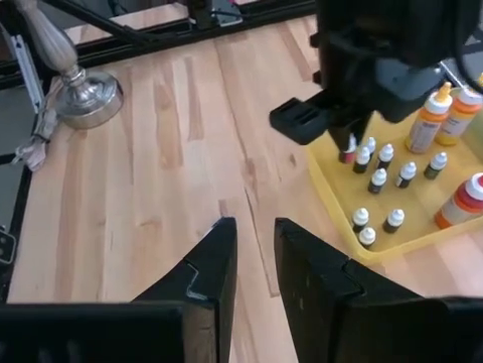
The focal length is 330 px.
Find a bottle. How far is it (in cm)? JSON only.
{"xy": [434, 114], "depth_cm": 42.7}
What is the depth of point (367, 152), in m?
0.457
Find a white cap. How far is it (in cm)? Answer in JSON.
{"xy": [366, 235], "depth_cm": 39.9}
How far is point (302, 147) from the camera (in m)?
0.529
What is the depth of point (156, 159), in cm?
56.0
